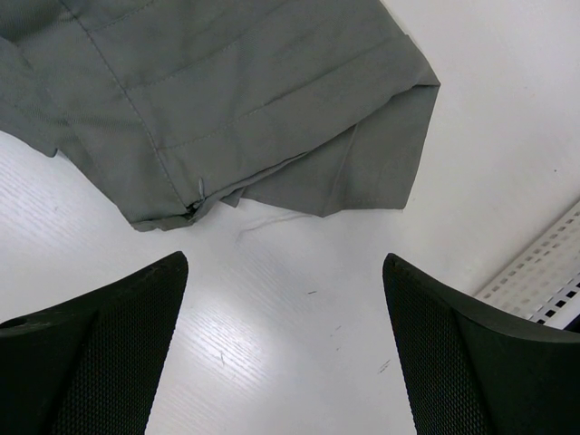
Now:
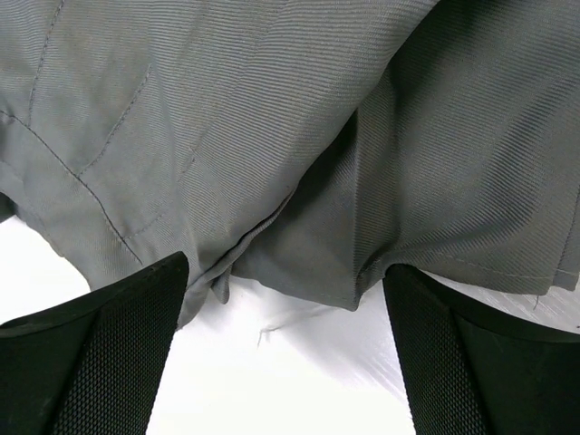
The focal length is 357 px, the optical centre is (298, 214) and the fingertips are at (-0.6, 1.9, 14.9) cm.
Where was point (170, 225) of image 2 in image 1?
[203, 149]
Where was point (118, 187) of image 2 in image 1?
[162, 109]
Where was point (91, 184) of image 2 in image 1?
[136, 100]
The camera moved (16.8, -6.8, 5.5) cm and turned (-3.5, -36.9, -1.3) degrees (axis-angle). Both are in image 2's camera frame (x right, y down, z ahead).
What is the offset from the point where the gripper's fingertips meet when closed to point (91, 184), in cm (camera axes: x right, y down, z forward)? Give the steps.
Match in image 1: (136, 100)
Lens distortion: small
Without the rotation = (136, 100) rotated by (3.5, 36.9, 1.3) degrees = (379, 82)
Disparity in x = 379 - 91 = 288 px
Pixels from centre = 379 - 298 = 81 px
Depth = (focal length * move right - pixels from centre * move ahead) / disparity = (357 * 16.8 - 81 * 5.5) / 288 = (5997.6 - 445.5) / 288 = 5552.1 / 288 = 19.3 cm
Right of the camera = (x - centre x) * depth / focal length = (91 - 298) * 19.3 / 357 = -11.2 cm
Down from the camera = (y - centre y) * depth / focal length = (184 - 214) * 19.3 / 357 = -1.6 cm
From the fingertips = (right, down, depth) - fingertips = (-11.2, -1.6, 19.3) - (-0.6, 1.9, 14.9) = (-10.6, -3.5, 4.4) cm
Between the fingers? no
